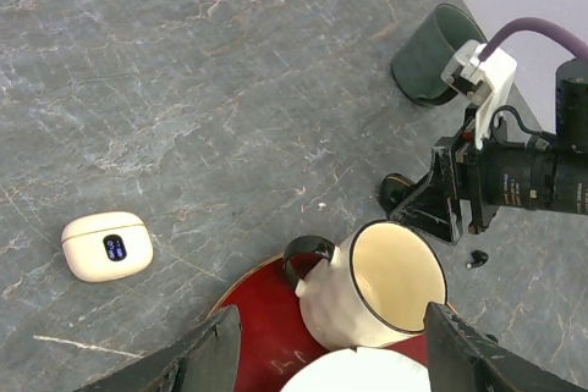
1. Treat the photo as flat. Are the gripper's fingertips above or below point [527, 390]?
above
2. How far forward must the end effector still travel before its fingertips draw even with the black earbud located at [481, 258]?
0.261 m
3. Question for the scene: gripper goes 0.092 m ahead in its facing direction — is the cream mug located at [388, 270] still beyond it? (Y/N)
Y
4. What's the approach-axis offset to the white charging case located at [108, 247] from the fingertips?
0.120 m
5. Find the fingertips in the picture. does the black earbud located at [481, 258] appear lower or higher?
higher
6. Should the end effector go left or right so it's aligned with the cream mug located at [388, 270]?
right
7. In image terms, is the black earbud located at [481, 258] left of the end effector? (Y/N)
N
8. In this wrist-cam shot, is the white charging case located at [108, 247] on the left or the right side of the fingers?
left
